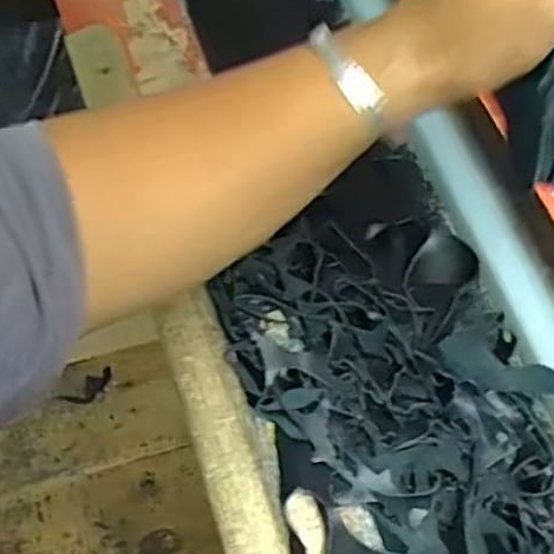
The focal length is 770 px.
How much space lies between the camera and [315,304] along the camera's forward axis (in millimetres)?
522

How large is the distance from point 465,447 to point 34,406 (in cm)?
104.8

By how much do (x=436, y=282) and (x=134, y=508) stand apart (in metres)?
0.929

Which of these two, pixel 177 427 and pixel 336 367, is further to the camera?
pixel 177 427

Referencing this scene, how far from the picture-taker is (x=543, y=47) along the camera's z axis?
1.014 ft

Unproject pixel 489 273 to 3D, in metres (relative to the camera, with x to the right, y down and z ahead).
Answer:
(0.154, -0.002, 0.554)

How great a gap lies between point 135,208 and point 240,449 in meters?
0.170

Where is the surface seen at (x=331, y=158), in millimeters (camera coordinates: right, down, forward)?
(25, -53, 352)

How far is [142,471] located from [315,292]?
940 millimetres

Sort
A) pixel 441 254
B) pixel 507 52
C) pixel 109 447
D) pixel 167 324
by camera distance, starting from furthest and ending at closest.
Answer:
pixel 109 447 > pixel 441 254 > pixel 167 324 > pixel 507 52

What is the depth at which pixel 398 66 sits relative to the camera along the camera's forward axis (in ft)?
1.097

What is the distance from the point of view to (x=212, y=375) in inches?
18.82

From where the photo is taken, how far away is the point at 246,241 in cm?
37.5

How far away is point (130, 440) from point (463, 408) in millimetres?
1007

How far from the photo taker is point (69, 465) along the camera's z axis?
1.357m

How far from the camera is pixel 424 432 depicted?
0.486 metres

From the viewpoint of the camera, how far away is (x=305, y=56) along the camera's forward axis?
33.9cm

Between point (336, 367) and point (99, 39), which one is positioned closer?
point (336, 367)

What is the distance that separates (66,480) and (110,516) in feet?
0.333

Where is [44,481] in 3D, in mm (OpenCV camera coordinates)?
(-405, 356, 1332)

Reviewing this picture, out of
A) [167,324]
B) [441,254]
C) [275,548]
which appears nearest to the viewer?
[275,548]

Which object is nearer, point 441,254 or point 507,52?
point 507,52

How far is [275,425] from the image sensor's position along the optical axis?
0.497 metres
